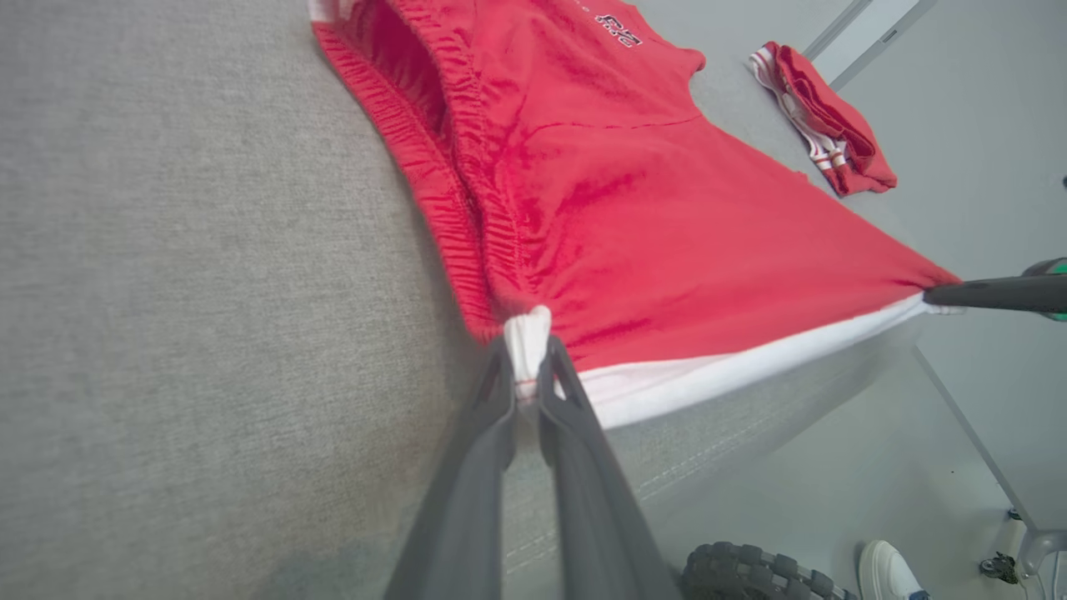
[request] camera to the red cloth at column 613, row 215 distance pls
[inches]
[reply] 7.0 inches
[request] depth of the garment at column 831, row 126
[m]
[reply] 0.388 meters
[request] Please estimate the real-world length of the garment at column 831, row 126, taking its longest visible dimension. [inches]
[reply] 7.7 inches
